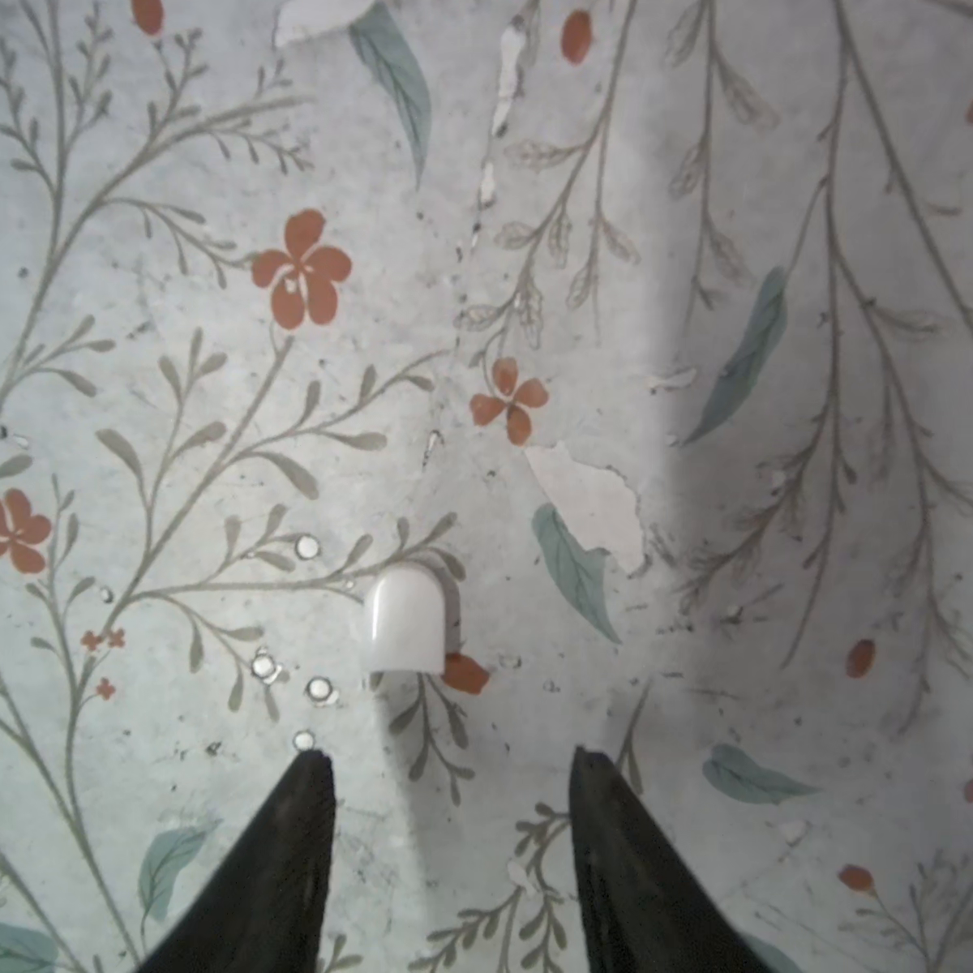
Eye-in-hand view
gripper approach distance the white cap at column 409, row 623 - 2.4 centimetres
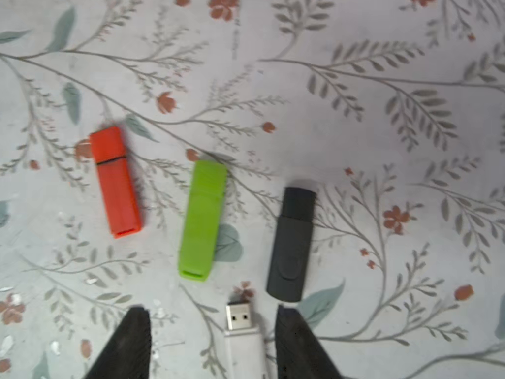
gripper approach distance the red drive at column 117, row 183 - 8.9 centimetres
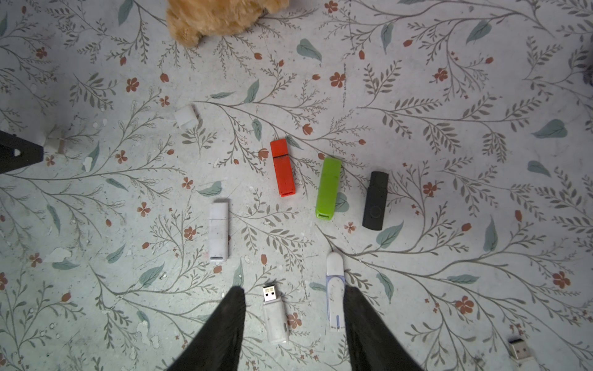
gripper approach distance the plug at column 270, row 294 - 7.5 centimetres
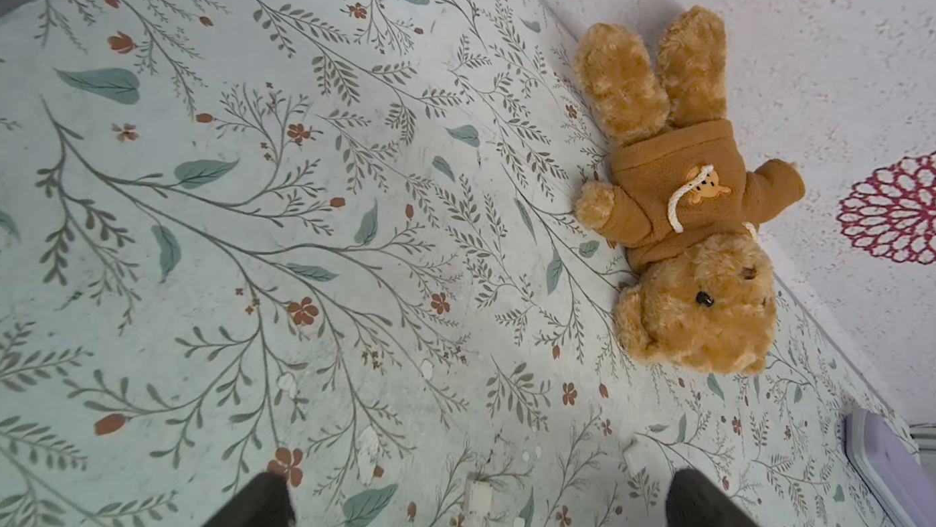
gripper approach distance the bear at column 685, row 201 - 31.4 centimetres
